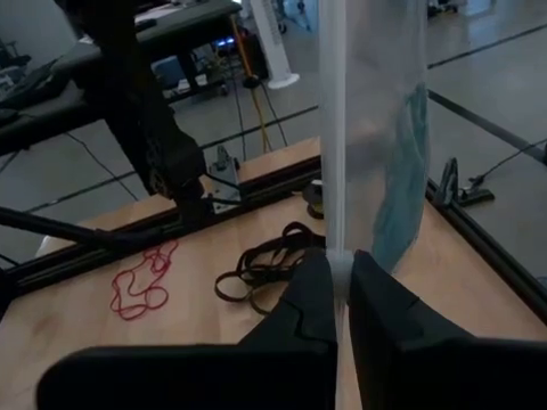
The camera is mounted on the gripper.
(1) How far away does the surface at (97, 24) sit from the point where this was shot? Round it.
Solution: About 0.5 m.
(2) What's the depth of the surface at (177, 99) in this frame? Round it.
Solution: About 3.6 m.
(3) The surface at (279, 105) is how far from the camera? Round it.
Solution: About 3.0 m.
